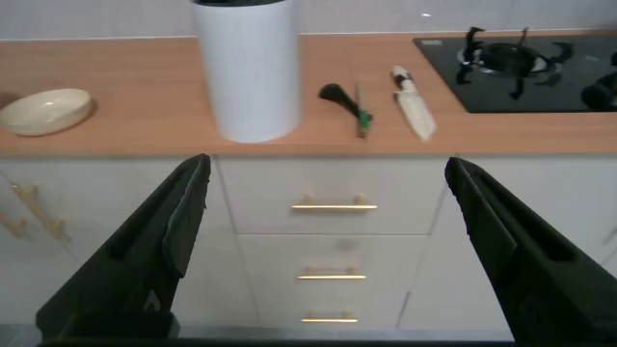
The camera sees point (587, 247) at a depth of 60.5 cm.
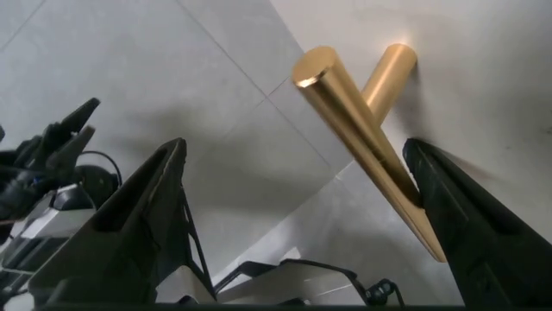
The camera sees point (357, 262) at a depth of 77.5 cm.
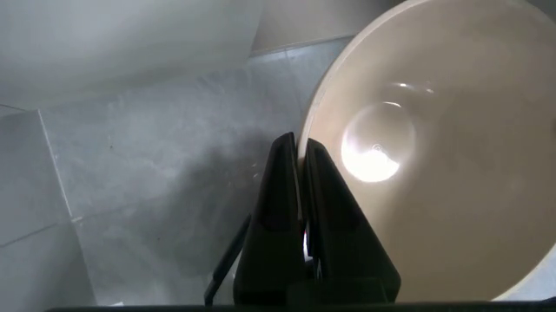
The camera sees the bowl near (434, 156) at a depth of 16.5 cm.
